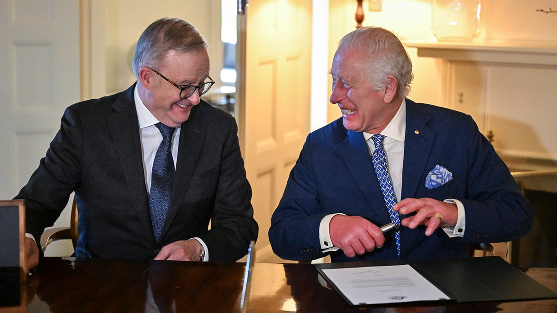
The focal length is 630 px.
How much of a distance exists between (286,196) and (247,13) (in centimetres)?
153

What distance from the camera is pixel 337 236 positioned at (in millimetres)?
1720

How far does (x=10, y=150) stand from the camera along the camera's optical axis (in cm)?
321

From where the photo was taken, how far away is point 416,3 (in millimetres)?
3773

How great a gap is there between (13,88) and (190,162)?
5.32ft

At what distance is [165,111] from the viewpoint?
199 cm

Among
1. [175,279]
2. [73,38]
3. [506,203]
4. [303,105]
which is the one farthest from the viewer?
[303,105]

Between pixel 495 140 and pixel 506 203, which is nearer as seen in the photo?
pixel 506 203

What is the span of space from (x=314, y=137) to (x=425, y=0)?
2.02 metres

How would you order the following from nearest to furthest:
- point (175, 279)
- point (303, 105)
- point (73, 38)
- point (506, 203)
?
point (175, 279)
point (506, 203)
point (73, 38)
point (303, 105)

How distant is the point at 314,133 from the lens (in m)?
2.10

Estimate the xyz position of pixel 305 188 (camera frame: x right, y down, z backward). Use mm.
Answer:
(86, 103, -2020)

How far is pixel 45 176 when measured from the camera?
193cm

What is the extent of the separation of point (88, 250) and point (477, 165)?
128cm

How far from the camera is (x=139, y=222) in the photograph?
1.97 metres

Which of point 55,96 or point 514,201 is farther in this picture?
point 55,96

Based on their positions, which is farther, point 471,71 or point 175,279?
point 471,71

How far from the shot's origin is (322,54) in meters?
4.04

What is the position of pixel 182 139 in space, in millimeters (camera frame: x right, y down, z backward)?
(-311, -54, -2033)

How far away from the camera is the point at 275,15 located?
3.53 metres

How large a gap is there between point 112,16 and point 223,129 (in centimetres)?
149

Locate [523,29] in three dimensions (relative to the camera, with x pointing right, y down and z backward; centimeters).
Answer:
(130, -67, -332)

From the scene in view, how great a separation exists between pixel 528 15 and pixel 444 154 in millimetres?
1688
